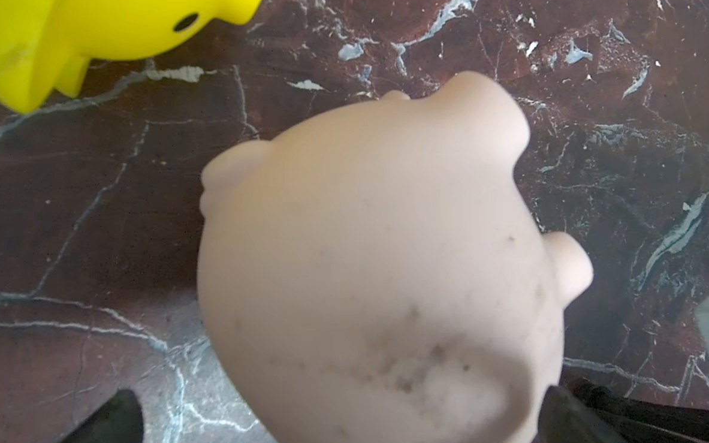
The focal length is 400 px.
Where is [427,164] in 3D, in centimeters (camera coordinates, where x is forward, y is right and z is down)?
(9.4, 1.7, -1.3)

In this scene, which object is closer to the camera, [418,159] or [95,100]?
[418,159]

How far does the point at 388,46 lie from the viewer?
192 millimetres

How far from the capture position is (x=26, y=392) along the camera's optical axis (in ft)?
0.462

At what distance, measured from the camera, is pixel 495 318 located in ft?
0.311

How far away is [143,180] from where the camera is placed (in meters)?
0.150

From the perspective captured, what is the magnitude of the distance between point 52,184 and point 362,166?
11.9 centimetres

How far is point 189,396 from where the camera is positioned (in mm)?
165

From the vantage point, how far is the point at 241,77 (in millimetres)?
163

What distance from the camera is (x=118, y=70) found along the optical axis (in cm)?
14.3

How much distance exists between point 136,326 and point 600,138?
0.279 m

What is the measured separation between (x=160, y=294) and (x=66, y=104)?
0.074 meters

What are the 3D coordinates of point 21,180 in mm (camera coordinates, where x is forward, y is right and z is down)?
(134, -116, -13)

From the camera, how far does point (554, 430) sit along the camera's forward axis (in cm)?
9.5

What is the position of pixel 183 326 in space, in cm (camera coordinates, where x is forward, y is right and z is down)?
(16.2, -6.8, 3.8)

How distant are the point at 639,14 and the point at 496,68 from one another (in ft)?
0.458

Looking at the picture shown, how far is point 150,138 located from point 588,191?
0.828ft

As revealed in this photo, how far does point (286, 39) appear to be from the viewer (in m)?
0.170

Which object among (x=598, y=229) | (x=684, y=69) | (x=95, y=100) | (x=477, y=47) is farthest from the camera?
(x=684, y=69)

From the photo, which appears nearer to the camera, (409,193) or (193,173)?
(409,193)

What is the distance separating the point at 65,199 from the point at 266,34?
98 mm

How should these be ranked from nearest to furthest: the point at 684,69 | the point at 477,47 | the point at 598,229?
the point at 477,47, the point at 598,229, the point at 684,69

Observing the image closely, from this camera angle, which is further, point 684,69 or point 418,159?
point 684,69
